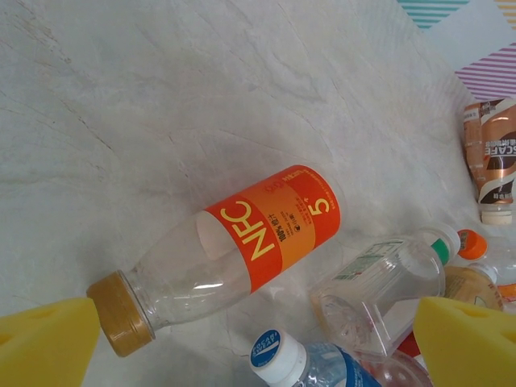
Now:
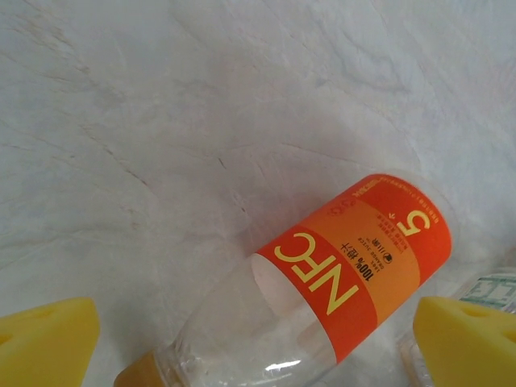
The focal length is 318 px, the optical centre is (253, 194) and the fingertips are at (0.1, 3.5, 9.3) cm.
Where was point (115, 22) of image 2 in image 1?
[92, 27]
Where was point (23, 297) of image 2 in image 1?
[10, 221]
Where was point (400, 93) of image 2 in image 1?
[317, 102]
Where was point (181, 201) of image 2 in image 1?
[137, 164]
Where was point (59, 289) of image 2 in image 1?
[38, 218]
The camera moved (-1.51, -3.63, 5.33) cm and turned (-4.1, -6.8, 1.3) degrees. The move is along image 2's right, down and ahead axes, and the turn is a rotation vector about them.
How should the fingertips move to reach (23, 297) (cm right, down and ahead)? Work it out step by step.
Match in image 1: (10, 221)
Lens distortion: small
Corrected for the turn = (10, 221) rotated by (4.1, 6.8, -1.3) degrees = (66, 202)
Parallax in y = 202 - 297 = -95 px
Pixels from centre = 202 - 194 = 8 px
Depth = (focal length * move down - pixels from centre * move ahead) / parallax = (318 * (-3.63) - 8 * 5.33) / (-95) = (-1154.34 - 42.64) / (-95) = -1196.98 / (-95) = 12.6 cm
Right of the camera: about -9.3 cm
Down from the camera: about 4.1 cm
Offset = (right, down, depth) - fingertips = (-9.3, 4.1, 12.6) - (0.1, 3.5, 9.3) = (-9.4, 0.6, 3.3) cm
Between the fingers? no
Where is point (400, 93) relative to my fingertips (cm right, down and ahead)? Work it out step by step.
Match in image 1: (317, 102)
Lens distortion: small
Corrected for the turn = (317, 102) rotated by (4.1, 6.8, -1.3) degrees = (357, 71)
Parallax in x = 357 - 400 = -43 px
Pixels from centre = 357 - 253 = 104 px
Depth = (focal length * move right - pixels from centre * move ahead) / parallax = (318 * (-1.51) - 104 * 5.33) / (-43) = (-480.18 - 554.32) / (-43) = -1034.5 / (-43) = 24.1 cm
Right of the camera = (x - centre x) * depth / focal length = (400 - 253) * 24.1 / 318 = 11.1 cm
Down from the camera = (y - centre y) * depth / focal length = (93 - 194) * 24.1 / 318 = -7.7 cm
Offset = (right, down, depth) - fingertips = (11.1, -7.7, 24.1) - (0.1, 3.5, 9.3) = (11.0, -11.2, 14.8) cm
Between the fingers? no
